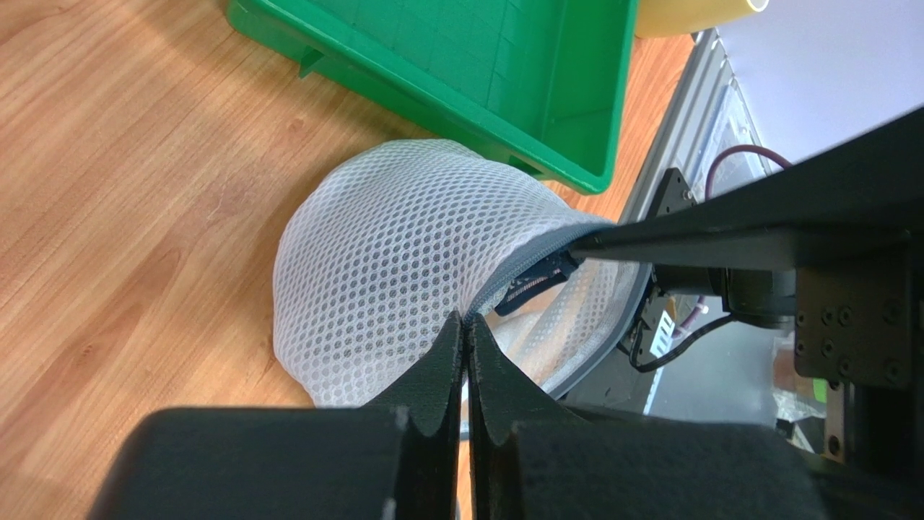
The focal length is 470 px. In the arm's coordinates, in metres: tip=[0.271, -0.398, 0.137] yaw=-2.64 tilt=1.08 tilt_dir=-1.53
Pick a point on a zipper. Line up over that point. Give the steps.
Zipper: pixel (521, 265)
Going straight down, the gripper lands at: (315, 305)
Offset right in the picture ~ 0.011 m
Offset up in the picture ~ 0.019 m
Picture right, in the arm's axes = (cos(yaw), sin(yaw)) = (cos(-2.64), sin(-2.64)) = (-0.877, -0.481)
Picture up, in the arm's axes = (-sin(yaw), cos(yaw)) = (0.481, -0.877)
Move = offset right * picture right + offset up * picture up = 0.011 * (-0.877, -0.481) + 0.019 * (0.481, -0.877) = (-0.001, -0.022) m
Target = tip + move = (0.271, -0.398) + (-0.001, -0.022) = (0.270, -0.420) m
Length of the move = sqrt((-0.001)**2 + (-0.022)**2) = 0.022 m
Lined up to begin with (within 0.02 m)? 0.022 >= 0.02, so no
